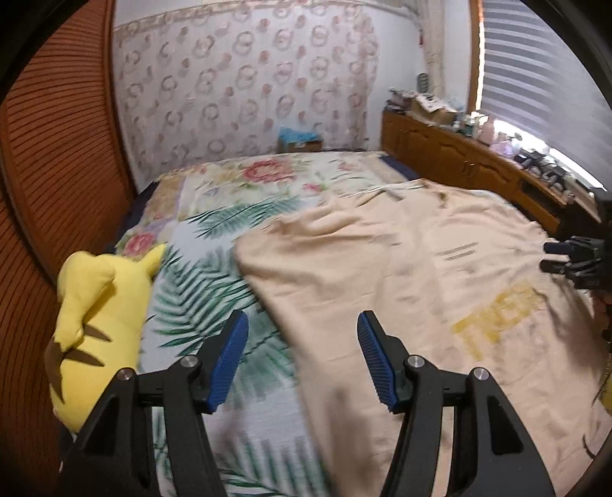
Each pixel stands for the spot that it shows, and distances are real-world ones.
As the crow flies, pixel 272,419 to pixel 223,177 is 1.120 meters.
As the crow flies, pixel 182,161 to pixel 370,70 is 1.792 meters.
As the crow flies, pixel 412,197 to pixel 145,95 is 1.986 meters.
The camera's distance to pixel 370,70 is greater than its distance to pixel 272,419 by 1.406 meters.
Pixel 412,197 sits 0.349 meters from the camera.
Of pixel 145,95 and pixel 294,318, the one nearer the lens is pixel 294,318.
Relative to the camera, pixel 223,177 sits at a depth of 1.064 meters.
